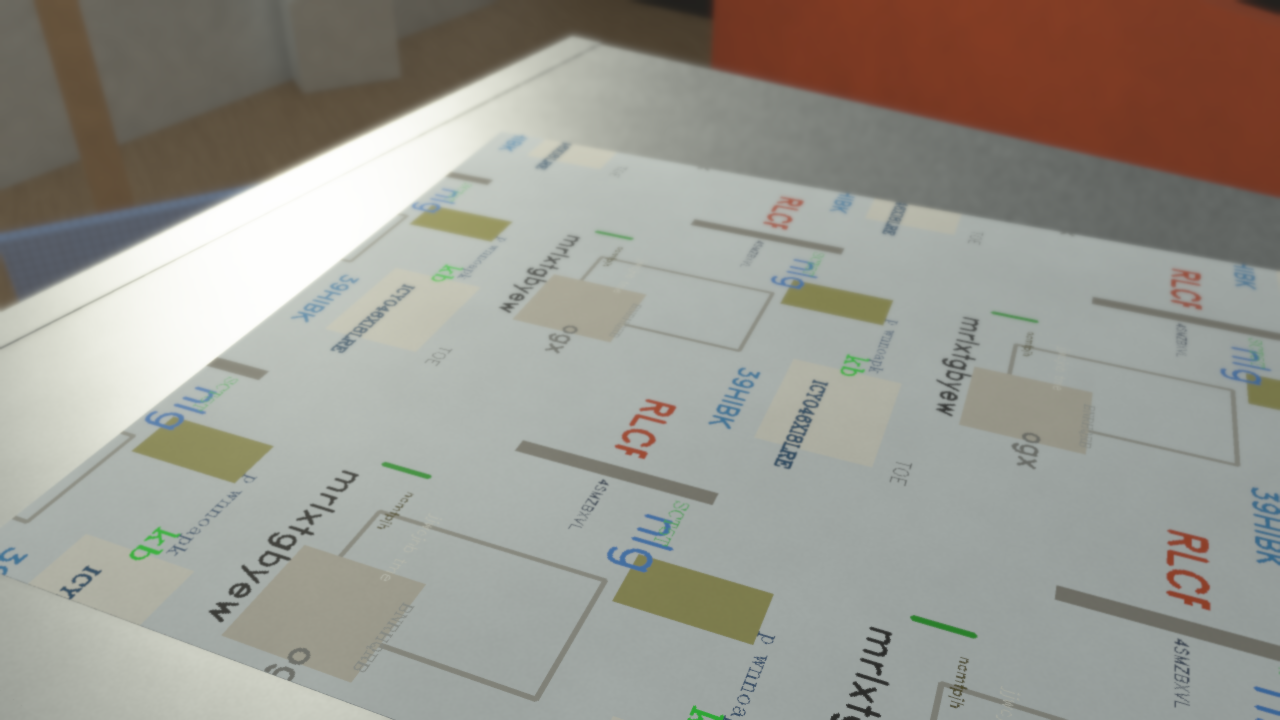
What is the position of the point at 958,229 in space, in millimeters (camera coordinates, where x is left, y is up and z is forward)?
(-89, 36, 310)

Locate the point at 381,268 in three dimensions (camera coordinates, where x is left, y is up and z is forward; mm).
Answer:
(67, 24, 289)

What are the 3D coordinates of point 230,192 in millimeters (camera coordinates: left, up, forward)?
(463, 189, 1252)

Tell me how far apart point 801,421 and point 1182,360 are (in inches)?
3.74

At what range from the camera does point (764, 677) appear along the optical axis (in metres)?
0.182

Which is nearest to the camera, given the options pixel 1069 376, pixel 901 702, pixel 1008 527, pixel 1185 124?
pixel 901 702

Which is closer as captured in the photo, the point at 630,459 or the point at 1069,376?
the point at 630,459

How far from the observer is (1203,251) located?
30.2 cm

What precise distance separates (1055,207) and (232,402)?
9.09 inches

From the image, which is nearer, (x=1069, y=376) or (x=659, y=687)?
(x=659, y=687)

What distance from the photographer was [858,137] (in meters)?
0.362

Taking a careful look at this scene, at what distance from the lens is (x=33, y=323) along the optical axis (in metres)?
0.265

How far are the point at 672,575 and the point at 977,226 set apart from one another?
0.530 feet

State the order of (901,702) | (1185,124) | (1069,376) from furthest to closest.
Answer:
(1185,124) → (1069,376) → (901,702)

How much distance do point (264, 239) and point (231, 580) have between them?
12.9 centimetres

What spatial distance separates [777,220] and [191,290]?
0.157 meters

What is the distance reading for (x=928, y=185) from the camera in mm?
333

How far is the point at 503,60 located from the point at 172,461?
4.063m

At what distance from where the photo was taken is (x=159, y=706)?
17.6 cm

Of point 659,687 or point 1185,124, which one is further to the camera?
point 1185,124

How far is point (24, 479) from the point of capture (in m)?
0.220

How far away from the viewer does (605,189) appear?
32.8cm

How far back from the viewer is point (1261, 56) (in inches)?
25.32
